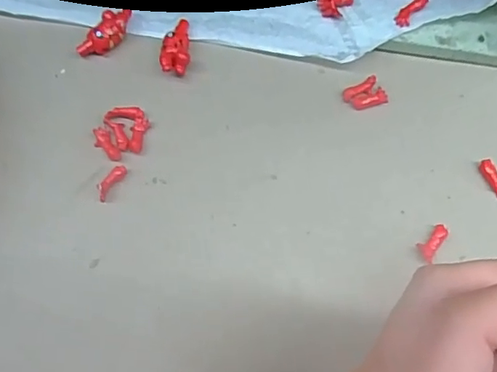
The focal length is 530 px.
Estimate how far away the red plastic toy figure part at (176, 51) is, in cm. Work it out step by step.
Opposite edges: (183, 18), (171, 71)
Actual span ≈ 3.4 cm
Span in the image = √((183 − 171)² + (71 − 18)²) = 54 px
Depth = focal length × actual span / span in the image = 530 × 3.4 / 54 = 33.4 cm
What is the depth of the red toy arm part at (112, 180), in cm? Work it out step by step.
Opposite edges: (125, 166), (99, 199)
Actual span ≈ 2.3 cm
Span in the image = √((125 − 99)² + (199 − 166)²) = 42 px
Depth = focal length × actual span / span in the image = 530 × 2.3 / 42 = 29.0 cm
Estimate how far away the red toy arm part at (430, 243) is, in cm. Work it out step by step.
Opposite edges: (447, 228), (422, 256)
Actual span ≈ 2.0 cm
Span in the image = √((447 − 422)² + (256 − 228)²) = 38 px
Depth = focal length × actual span / span in the image = 530 × 2.0 / 38 = 27.9 cm
